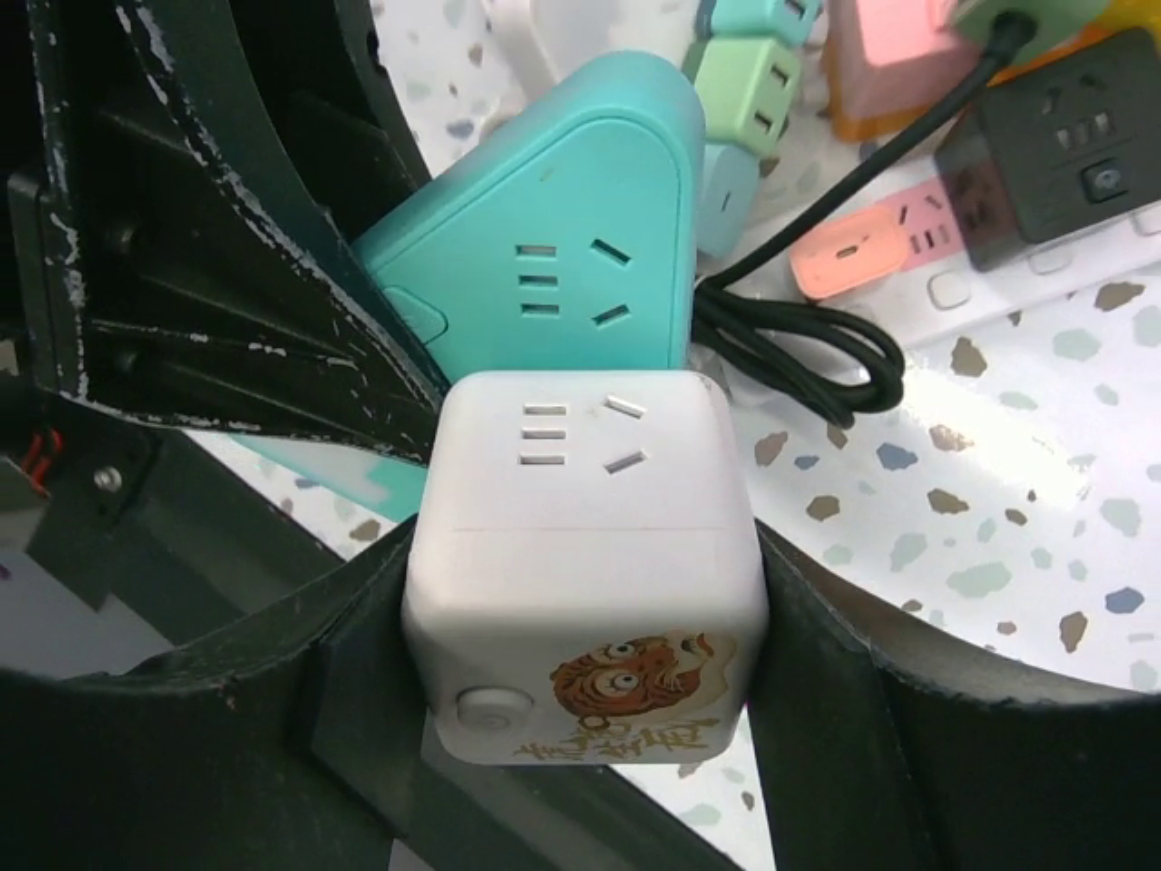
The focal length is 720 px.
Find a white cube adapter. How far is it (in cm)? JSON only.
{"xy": [586, 616], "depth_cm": 10.2}
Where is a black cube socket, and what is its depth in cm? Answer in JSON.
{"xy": [1054, 153], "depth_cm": 24.6}
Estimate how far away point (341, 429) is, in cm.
15.8
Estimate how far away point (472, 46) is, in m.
0.380
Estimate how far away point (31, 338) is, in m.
0.129
